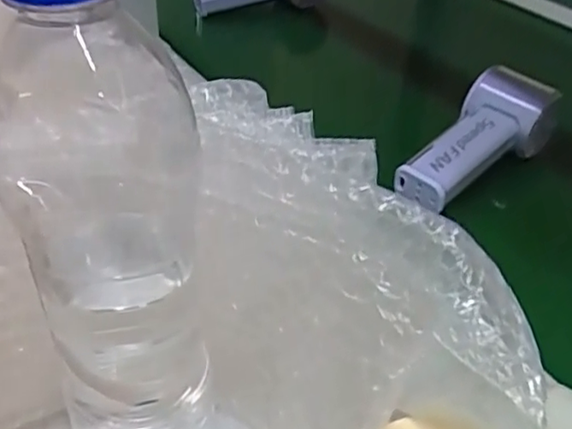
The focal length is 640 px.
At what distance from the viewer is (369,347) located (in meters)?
0.23

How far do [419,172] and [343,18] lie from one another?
0.43 m

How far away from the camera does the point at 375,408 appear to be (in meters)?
0.23

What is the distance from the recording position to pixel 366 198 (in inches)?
10.42

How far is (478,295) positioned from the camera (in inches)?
10.03

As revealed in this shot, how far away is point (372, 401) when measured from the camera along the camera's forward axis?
0.772 ft

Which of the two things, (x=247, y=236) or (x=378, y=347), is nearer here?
(x=378, y=347)

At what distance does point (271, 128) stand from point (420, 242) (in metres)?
0.10

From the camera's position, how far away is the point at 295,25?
79.5cm

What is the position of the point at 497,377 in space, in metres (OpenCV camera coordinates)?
(0.079, 0.061, 0.245)

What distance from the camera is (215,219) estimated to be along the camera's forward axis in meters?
0.25

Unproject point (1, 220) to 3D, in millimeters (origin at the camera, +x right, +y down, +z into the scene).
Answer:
(-114, 2, 253)

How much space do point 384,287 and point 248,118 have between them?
132 millimetres

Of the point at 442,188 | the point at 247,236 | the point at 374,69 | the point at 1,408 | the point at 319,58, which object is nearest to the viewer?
the point at 247,236

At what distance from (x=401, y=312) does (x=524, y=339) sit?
0.201 ft

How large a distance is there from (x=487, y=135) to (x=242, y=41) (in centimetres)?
42.7

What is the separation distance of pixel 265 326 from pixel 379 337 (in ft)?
0.22

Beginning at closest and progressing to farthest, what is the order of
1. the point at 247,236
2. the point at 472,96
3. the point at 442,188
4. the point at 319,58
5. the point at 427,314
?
the point at 427,314
the point at 247,236
the point at 442,188
the point at 472,96
the point at 319,58

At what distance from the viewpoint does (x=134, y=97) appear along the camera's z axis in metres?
0.24

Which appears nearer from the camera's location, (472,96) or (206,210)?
(206,210)

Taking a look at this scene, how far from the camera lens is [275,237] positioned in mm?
246

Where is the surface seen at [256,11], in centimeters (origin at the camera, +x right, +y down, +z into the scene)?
(-3.5, -23.6, 74.5)

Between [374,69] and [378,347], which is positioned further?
[374,69]
